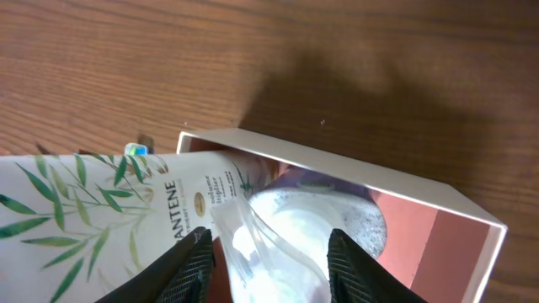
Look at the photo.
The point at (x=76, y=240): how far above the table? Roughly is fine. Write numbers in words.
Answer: One hundred eighty-five millimetres.
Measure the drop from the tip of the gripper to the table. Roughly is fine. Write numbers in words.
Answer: One hundred sixty-three millimetres.
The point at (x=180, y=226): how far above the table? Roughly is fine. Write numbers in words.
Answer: One hundred forty-three millimetres.
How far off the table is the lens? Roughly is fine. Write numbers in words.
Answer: Two hundred forty-eight millimetres.
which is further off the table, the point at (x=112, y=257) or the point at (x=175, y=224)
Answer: The point at (x=112, y=257).
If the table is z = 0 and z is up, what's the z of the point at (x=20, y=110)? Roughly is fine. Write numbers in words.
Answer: Zero millimetres.
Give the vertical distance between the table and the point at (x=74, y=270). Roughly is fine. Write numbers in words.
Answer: One hundred eighty-seven millimetres.
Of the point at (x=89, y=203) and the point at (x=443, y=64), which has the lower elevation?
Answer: The point at (x=443, y=64).
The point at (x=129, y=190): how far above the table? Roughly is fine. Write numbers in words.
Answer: One hundred sixty-three millimetres.
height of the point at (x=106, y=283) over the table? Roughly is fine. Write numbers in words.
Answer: One hundred seventy-nine millimetres.
